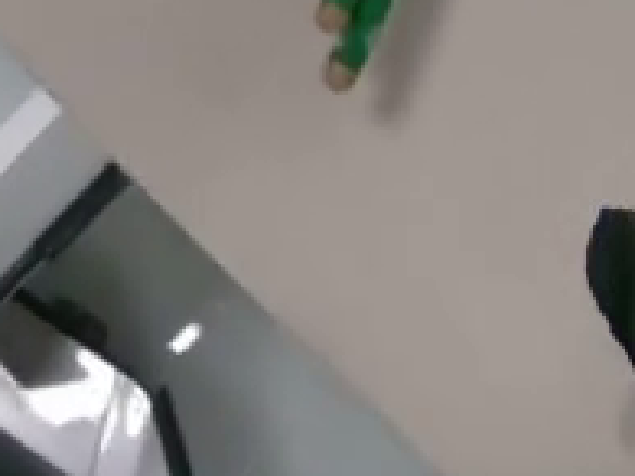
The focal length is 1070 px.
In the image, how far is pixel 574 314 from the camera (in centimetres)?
23.6

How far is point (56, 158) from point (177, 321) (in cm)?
42.5

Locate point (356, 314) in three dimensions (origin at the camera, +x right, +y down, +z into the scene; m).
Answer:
(0.007, 0.017, 0.233)

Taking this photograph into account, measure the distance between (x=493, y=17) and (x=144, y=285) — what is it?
30.20 inches

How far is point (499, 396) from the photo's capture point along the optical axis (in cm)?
23.2

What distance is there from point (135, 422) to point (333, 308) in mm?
601

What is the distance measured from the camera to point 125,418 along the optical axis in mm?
802

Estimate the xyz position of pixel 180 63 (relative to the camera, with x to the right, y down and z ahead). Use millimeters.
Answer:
(-32, -40, 240)

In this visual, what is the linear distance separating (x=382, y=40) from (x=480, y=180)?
0.124ft

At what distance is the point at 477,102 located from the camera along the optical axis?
0.793 ft

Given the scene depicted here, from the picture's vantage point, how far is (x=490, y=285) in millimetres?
236

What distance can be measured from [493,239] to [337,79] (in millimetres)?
50

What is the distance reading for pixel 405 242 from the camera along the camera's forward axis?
236 millimetres

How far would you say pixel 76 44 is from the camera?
0.240m

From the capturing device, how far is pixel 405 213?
0.237 metres

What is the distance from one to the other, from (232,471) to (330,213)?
30.35 inches

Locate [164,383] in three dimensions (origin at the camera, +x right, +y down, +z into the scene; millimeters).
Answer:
(-145, 136, 976)

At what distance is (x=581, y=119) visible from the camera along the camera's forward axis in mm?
242
